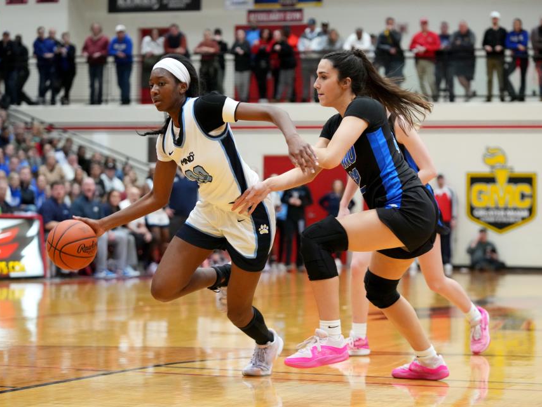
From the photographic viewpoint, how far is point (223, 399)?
4.42 meters

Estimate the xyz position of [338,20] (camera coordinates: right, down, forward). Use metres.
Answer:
(1.89, -5.09, 23.00)

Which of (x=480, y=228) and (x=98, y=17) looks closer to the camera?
(x=480, y=228)

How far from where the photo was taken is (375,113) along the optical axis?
466 centimetres

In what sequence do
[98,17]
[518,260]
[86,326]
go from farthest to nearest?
[98,17] → [518,260] → [86,326]

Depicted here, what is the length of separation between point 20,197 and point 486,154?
10386 millimetres

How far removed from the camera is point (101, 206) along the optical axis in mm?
14524

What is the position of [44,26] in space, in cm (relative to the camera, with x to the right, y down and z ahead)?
(-642, -501, 2351)

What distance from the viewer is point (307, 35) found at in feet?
64.8

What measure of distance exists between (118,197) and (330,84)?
34.1 feet

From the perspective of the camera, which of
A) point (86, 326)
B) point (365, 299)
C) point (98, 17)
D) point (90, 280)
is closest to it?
point (365, 299)

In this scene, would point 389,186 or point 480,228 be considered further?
point 480,228

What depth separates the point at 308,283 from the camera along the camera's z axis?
13.2 m

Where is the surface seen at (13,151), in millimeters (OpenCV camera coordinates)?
(-5039, -1027, 16260)

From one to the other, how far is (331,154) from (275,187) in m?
0.36

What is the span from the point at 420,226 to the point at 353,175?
514 millimetres

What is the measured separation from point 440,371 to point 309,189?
1331 centimetres

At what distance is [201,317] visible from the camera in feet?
27.9

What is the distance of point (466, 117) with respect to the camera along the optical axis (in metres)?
18.8

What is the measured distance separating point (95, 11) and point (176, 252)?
20531mm

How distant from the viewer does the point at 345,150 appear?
14.8 feet

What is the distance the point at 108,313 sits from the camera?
28.5 ft

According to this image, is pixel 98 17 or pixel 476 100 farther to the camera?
pixel 98 17
